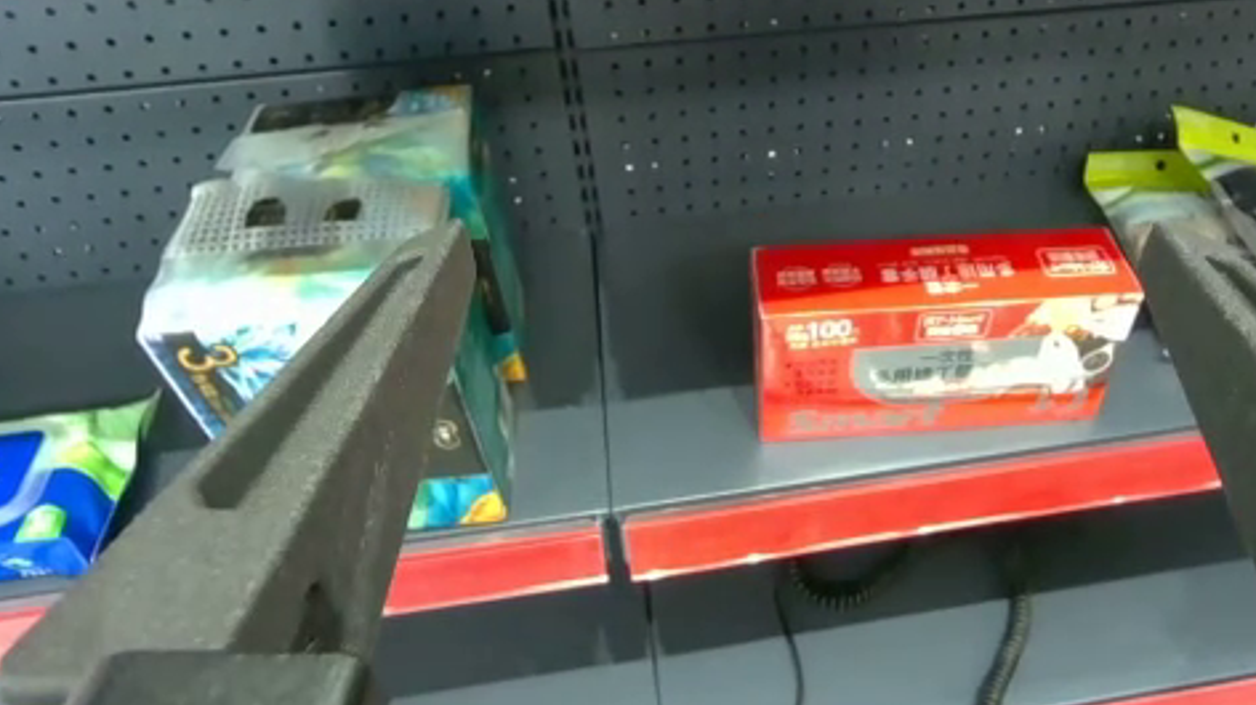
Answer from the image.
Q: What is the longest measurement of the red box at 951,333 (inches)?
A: 9.2 inches
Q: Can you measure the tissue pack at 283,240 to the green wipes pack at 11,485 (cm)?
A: 30.0 centimetres
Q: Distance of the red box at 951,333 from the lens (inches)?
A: 21.4 inches
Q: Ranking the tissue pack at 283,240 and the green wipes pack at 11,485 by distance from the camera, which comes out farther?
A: the green wipes pack
